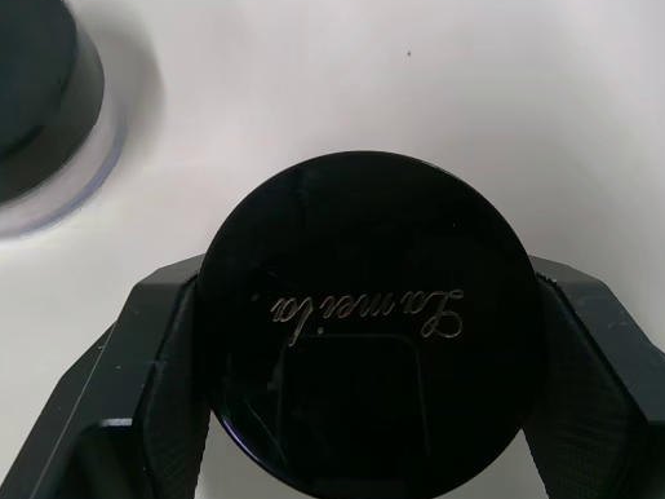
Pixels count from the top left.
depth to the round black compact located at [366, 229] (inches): 3.0
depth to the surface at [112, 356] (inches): 2.4
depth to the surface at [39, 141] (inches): 3.7
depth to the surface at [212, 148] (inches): 4.8
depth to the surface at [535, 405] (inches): 3.1
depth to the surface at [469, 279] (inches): 3.0
